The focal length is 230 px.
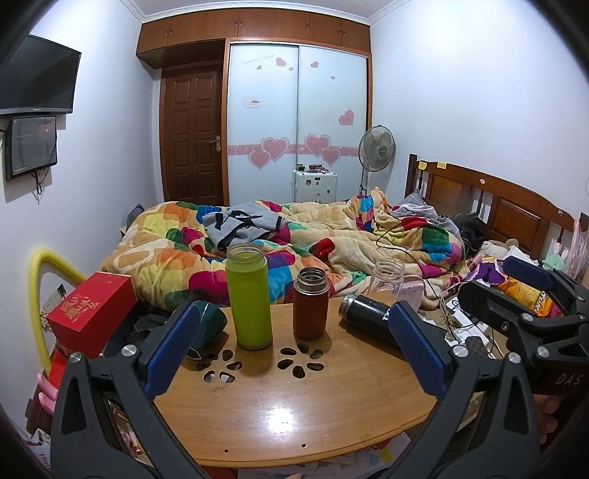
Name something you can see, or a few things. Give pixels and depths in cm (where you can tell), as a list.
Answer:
- red-brown flask (310, 303): 34.6 cm
- green flask (249, 300): 31.6 cm
- dark teal cup (208, 322): 33.6 cm
- clear glass jar (385, 276)
- black flask (363, 313): 37.8 cm
- round wooden table (295, 405): 25.5 cm

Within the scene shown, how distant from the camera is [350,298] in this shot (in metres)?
0.407

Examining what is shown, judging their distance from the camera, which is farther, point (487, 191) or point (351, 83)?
point (351, 83)

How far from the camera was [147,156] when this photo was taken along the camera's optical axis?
218.6 cm

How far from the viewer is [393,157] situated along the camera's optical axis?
1.895 meters

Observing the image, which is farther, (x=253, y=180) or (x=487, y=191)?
(x=253, y=180)

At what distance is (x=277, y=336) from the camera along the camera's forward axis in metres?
0.390

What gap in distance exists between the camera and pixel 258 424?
0.223 metres

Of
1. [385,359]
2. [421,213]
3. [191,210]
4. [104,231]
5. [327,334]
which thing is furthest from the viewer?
[104,231]

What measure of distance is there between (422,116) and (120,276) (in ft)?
6.820

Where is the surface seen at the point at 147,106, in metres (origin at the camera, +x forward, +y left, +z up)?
(1.933, 1.772, 1.578)

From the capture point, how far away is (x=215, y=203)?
2821 mm

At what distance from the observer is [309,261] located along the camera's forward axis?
0.743 metres

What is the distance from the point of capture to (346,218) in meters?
1.164

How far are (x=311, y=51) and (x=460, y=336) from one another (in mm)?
2590

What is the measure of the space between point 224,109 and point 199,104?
79.7 centimetres

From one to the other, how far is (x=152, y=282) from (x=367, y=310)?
58.2 cm

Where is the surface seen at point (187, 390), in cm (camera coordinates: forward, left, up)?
(25.7, 16.4, -23.2)
